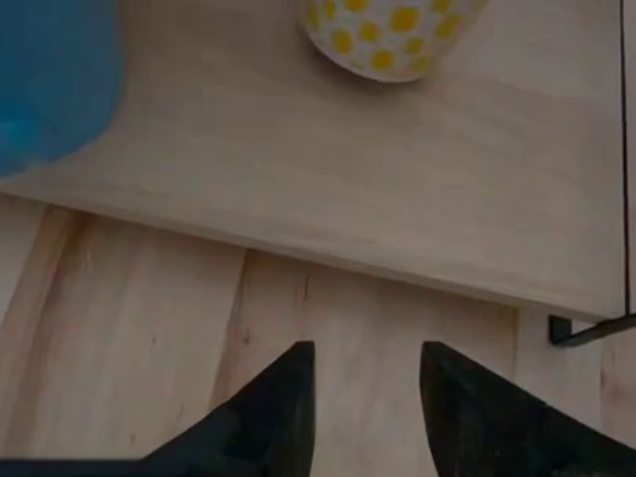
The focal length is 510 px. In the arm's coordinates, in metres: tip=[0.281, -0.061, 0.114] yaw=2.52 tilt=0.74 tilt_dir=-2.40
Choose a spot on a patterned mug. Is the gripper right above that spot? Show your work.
Patterned mug: at (384, 36)
Where the gripper would land: (305, 424)
Gap right in the image ≈ 0.015 m
Gap up in the image ≈ 0.131 m
Image right, in the arm's axes = (cos(yaw), sin(yaw)) = (cos(2.52), sin(2.52)) = (-0.813, 0.582)
Image up, in the arm's axes = (-sin(yaw), cos(yaw)) = (-0.582, -0.813)
Move = gap right × image right + gap up × image up = 0.015 × (-0.813, 0.582) + 0.131 × (-0.582, -0.813) = (-0.088, -0.098) m
Goal = tip + move = (0.281, -0.061) + (-0.088, -0.098) = (0.193, -0.159) m
Distance to move = √((-0.088)² + (-0.098)²) = 0.132 m
Lined up (within 0.02 m)? 0.132 ≥ 0.02, so no
